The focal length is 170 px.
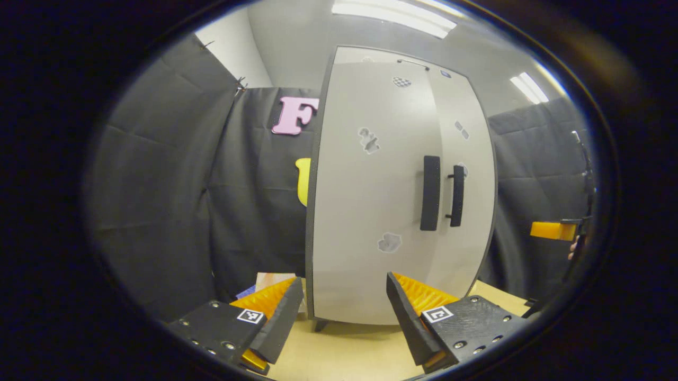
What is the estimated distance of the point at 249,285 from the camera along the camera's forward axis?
71.6 centimetres

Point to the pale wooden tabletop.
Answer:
[349, 354]
